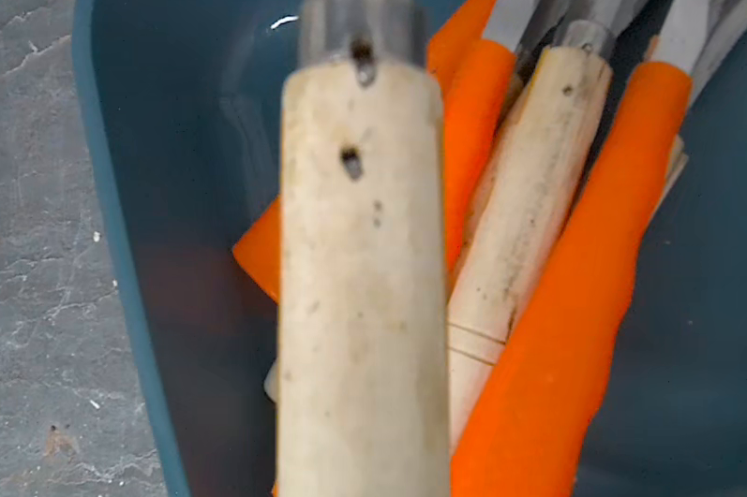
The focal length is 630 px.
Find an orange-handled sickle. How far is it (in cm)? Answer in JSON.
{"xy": [549, 381], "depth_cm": 15.6}
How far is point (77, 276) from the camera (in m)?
0.283
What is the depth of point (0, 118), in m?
0.307
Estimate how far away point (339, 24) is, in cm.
7.3
